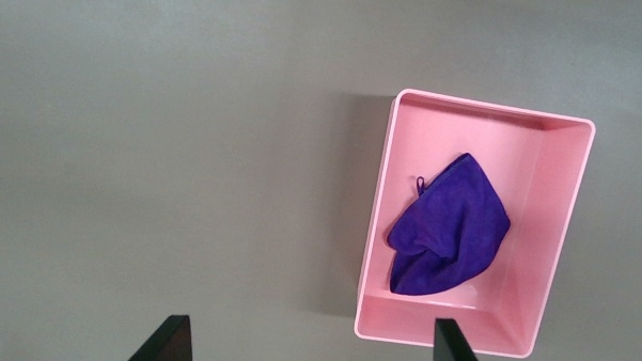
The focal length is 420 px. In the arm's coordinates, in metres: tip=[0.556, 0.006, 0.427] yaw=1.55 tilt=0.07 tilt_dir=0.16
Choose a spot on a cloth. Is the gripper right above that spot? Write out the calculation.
Cloth: pixel (449, 229)
Going straight down, the gripper lands at: (330, 164)
Error right in the image ~ 0.166 m
Error up in the image ~ -0.092 m
Image right, in the arm's axes = (cos(yaw), sin(yaw)) = (cos(1.55), sin(1.55)) = (0.021, 1.000)
Image up, in the arm's axes = (-sin(yaw), cos(yaw)) = (-1.000, 0.021)
Move = error right * image right + error up * image up = 0.166 * (0.021, 1.000) + (-0.092) * (-1.000, 0.021) = (0.095, 0.164) m
Goal = tip + move = (0.556, 0.006) + (0.095, 0.164) = (0.651, 0.170) m
Distance to move = sqrt(0.095**2 + 0.164**2) = 0.190 m
Lined up (within 0.02 m)? 0.190 >= 0.02, so no
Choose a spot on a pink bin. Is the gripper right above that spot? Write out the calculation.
Pink bin: pixel (376, 207)
Going straight down, the gripper lands at: (330, 164)
Error right in the image ~ 0.058 m
Error up in the image ~ -0.044 m
Image right, in the arm's axes = (cos(yaw), sin(yaw)) = (cos(1.55), sin(1.55)) = (0.021, 1.000)
Image up, in the arm's axes = (-sin(yaw), cos(yaw)) = (-1.000, 0.021)
Move = error right * image right + error up * image up = 0.058 * (0.021, 1.000) + (-0.044) * (-1.000, 0.021) = (0.045, 0.057) m
Goal = tip + move = (0.556, 0.006) + (0.045, 0.057) = (0.601, 0.063) m
Distance to move = sqrt(0.045**2 + 0.057**2) = 0.073 m
Lined up (within 0.02 m)? 0.073 >= 0.02, so no
